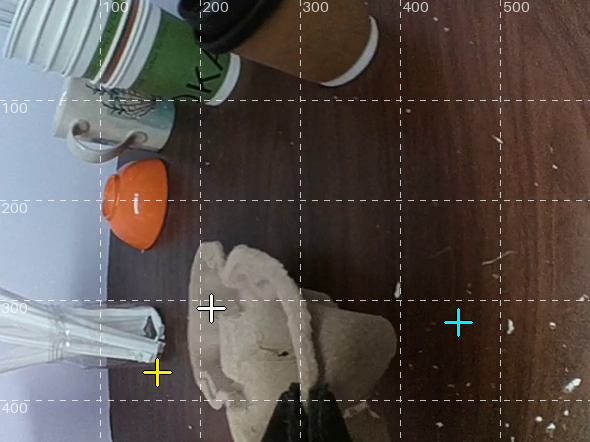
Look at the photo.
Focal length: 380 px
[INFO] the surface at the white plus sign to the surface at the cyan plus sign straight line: 16.3 cm
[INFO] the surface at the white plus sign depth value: 25.4 cm
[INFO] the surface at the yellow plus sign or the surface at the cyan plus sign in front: the surface at the cyan plus sign
